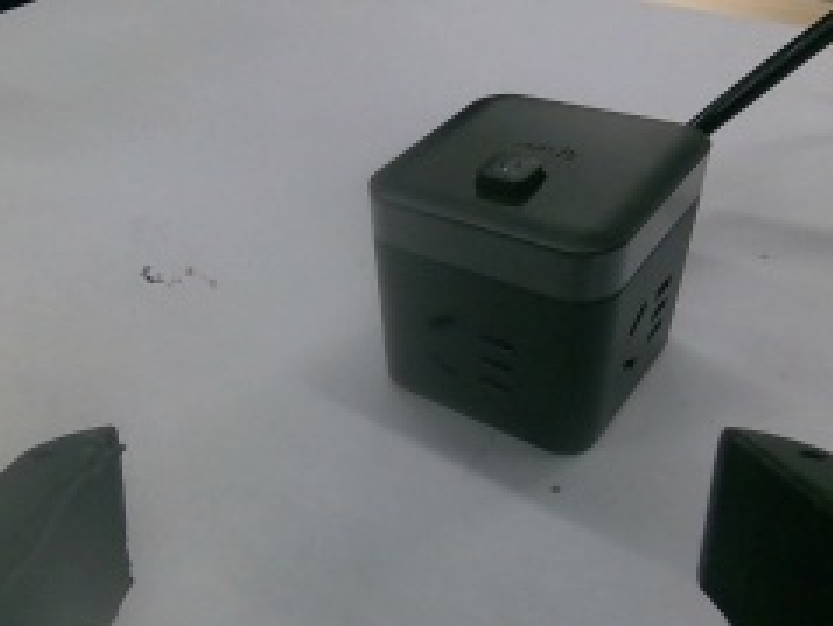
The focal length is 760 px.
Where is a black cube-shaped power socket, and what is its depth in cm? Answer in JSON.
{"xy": [533, 204], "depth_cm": 15.3}
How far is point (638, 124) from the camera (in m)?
0.171
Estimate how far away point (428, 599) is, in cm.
15.8
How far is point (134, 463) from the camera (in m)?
0.196
